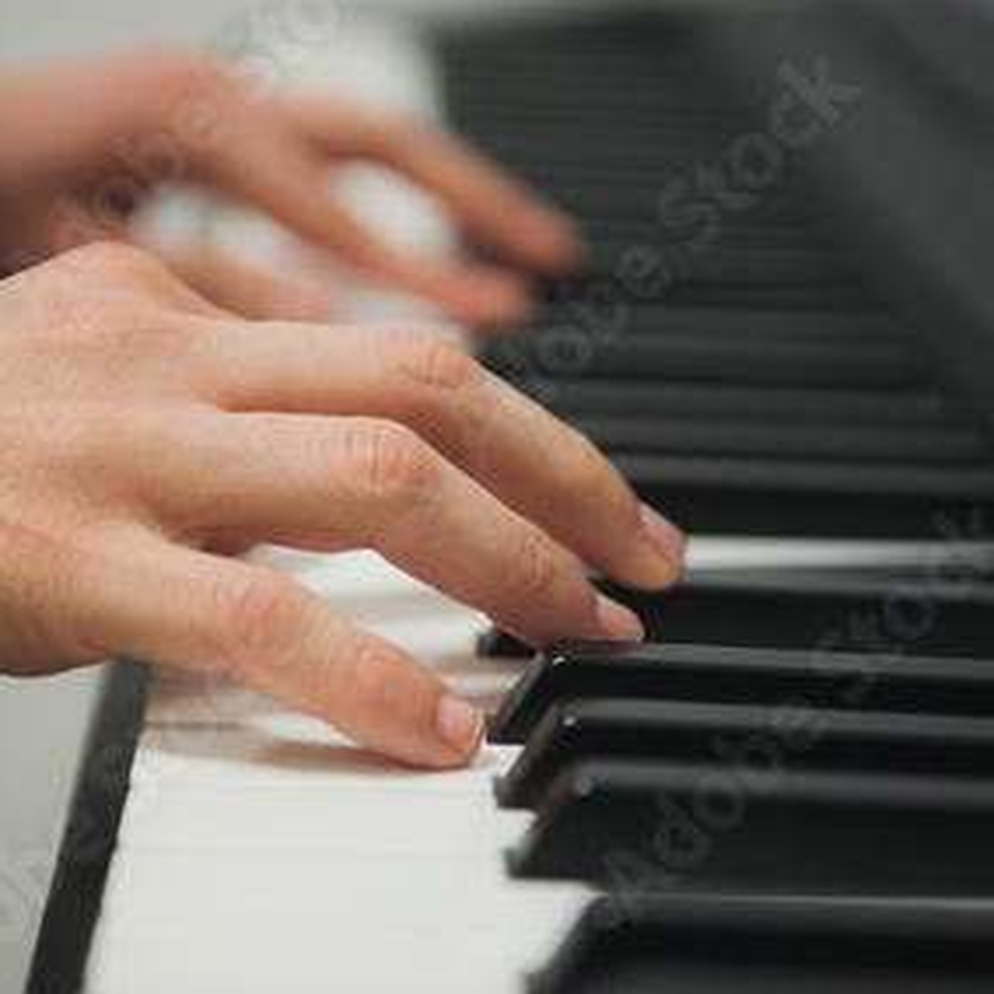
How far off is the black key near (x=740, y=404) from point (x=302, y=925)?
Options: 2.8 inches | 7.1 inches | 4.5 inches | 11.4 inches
7.1 inches

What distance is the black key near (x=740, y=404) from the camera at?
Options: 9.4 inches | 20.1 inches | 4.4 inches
20.1 inches

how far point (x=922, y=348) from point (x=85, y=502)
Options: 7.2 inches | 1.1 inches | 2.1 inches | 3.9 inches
7.2 inches

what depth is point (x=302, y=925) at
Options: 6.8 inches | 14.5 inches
14.5 inches

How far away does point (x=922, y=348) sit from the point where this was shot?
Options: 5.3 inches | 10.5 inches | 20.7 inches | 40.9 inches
20.7 inches

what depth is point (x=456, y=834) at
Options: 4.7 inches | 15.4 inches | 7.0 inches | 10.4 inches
15.4 inches

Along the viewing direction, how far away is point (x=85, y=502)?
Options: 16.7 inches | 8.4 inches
16.7 inches

